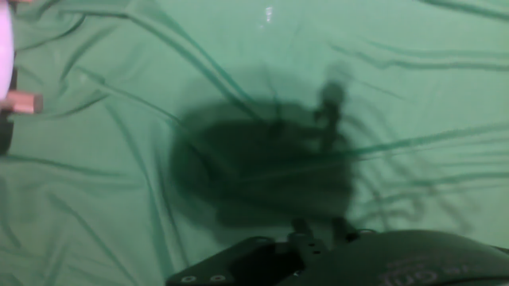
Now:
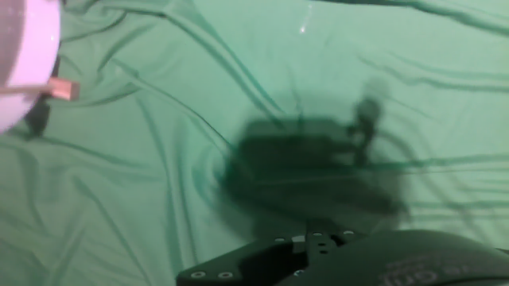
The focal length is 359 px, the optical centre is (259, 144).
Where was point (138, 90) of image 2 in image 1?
[106, 96]
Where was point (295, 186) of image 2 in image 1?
[278, 178]
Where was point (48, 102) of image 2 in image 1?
[10, 117]
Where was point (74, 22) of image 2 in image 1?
[28, 30]
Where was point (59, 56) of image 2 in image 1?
[15, 67]
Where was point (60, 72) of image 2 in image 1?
[19, 85]
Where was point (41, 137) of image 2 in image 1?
[8, 156]
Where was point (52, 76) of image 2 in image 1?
[11, 90]
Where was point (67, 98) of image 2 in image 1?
[31, 111]
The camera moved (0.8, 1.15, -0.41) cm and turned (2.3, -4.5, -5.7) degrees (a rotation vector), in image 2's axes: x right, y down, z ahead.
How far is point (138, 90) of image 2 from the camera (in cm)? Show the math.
Same point in image 1: (106, 96)
Lens distortion: small
With the camera's turn undone = (106, 96) rotated by (-2.3, 4.5, 5.7) degrees = (144, 99)
Disparity in y = 99 - 90 = 9 px, too small to triangulate
Depth ≈ 41.2 cm
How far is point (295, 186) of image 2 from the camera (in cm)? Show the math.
Same point in image 1: (278, 178)
Lens distortion: small
With the camera's turn undone = (278, 178) rotated by (-2.3, 4.5, 5.7) degrees = (302, 196)
Disparity in y = 196 - 186 = 10 px
Pixels from centre = 196 - 144 = 52 px
Depth = (focal length * move down - pixels from centre * move ahead) / disparity = (359 * 1.15 - 52 * (-0.41)) / 10 = (412.85 - (-21.32)) / 10 = 434.17 / 10 = 43.4 cm
